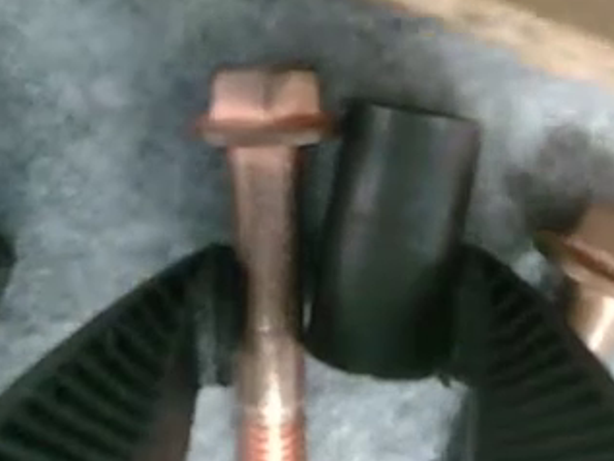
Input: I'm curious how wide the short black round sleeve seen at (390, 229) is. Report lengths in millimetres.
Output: 18 mm
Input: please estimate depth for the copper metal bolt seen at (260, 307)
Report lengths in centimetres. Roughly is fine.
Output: 12 cm
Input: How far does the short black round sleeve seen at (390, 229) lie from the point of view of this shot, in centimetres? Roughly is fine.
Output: 11 cm
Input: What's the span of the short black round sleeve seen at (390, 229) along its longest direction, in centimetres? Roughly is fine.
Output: 3 cm
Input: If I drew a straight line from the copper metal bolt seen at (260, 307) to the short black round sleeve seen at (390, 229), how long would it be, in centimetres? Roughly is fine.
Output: 2 cm
